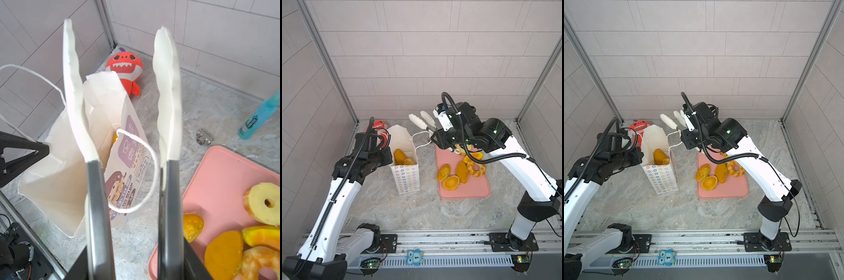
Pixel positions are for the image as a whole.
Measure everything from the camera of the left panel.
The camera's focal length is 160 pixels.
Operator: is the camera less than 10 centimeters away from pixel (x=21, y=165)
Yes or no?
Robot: no
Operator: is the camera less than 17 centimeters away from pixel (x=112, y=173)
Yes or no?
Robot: no
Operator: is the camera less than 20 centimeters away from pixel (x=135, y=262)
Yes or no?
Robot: no
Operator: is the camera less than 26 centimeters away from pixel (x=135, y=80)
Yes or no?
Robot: no
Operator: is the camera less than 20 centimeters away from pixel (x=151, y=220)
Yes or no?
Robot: no
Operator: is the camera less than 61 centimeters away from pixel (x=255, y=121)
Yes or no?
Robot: yes
